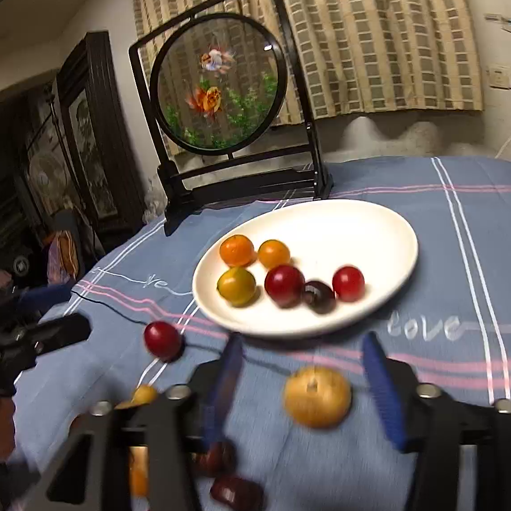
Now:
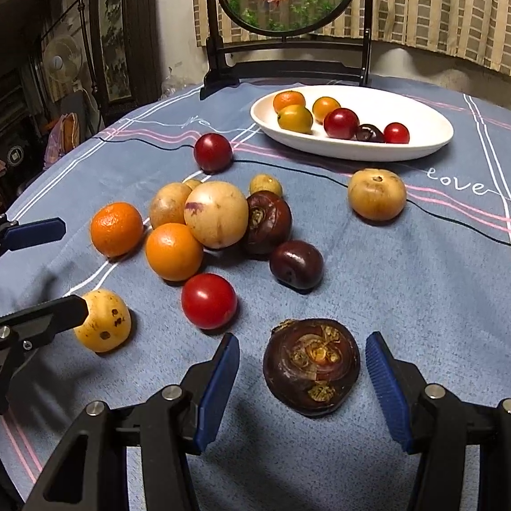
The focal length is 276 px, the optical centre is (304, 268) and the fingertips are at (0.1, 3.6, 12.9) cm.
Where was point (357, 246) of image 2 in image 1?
[298, 464]
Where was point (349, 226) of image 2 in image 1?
[290, 438]
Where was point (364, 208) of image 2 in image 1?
[303, 419]
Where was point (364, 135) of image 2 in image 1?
[309, 297]
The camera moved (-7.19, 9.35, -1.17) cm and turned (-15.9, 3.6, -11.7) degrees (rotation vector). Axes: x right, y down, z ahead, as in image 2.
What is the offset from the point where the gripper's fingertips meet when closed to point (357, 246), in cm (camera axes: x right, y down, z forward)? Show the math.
Same point in image 1: (298, 464)
Lens distortion: too large to triangulate
Estimated depth ≈ 18.6 cm
Right of the camera = (x − centre x) × depth / focal length = (357 − 304) × 18.6 / 276 = 3.6 cm
Down from the camera = (y − centre y) × depth / focal length = (246 − 268) × 18.6 / 276 = -1.5 cm
Offset = (right, down, depth) − fingertips = (3.6, -1.5, 18.6) − (0.1, 3.6, 12.9) = (3.5, -5.1, 5.7) cm
Would closing now pinch that exact spot? no
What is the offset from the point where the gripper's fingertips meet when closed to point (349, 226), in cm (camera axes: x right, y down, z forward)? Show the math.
Same point in image 1: (290, 438)
Lens distortion: too large to triangulate
Estimated depth ≈ 20.0 cm
Right of the camera = (x − centre x) × depth / focal length = (349 − 304) × 20.0 / 276 = 3.3 cm
Down from the camera = (y − centre y) × depth / focal length = (226 − 268) × 20.0 / 276 = -3.0 cm
Offset = (right, down, depth) − fingertips = (3.3, -3.0, 20.0) − (0.1, 3.6, 12.9) = (3.2, -6.6, 7.1) cm
Would closing now pinch that exact spot? no
